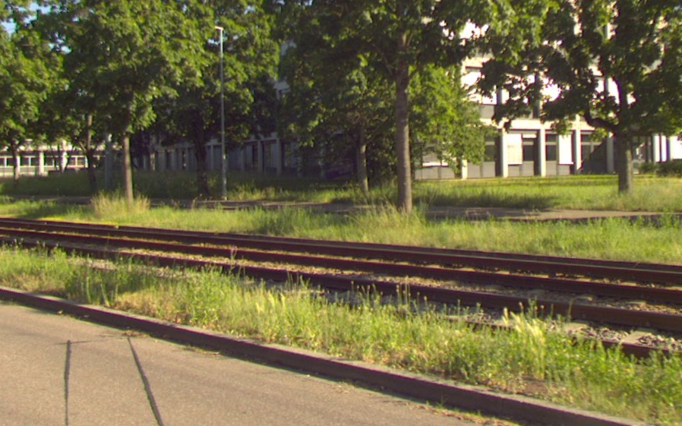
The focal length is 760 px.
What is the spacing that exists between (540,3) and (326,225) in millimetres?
6779

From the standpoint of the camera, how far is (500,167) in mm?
51178

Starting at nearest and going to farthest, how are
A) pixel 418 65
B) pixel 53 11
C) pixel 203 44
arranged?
pixel 418 65 < pixel 203 44 < pixel 53 11

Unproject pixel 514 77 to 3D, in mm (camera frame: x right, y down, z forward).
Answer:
(6589, -5014, 28724)

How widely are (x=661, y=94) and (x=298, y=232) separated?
1478 cm

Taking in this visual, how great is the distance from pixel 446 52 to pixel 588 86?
12554 millimetres

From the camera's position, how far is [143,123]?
24053 millimetres

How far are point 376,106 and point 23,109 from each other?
14.8 meters

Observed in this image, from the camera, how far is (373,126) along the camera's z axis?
38343 millimetres

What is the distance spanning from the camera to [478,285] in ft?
35.4

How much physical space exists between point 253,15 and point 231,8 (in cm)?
200

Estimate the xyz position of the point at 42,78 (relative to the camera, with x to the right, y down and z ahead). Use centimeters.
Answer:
(-1241, -544, 3085)

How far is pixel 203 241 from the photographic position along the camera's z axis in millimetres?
17356

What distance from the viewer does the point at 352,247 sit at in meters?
15.4

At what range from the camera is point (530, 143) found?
62.9 m

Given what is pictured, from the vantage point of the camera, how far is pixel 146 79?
23.5 meters

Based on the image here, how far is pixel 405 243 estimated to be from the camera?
1501 cm

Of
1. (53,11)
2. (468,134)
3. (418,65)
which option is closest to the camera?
(418,65)

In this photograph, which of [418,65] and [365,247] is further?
[418,65]

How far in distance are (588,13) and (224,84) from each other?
18977mm

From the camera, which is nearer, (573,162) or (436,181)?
(436,181)

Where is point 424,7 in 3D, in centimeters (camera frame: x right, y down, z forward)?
(179, -425, 1591)

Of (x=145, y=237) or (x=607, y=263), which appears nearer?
(x=607, y=263)
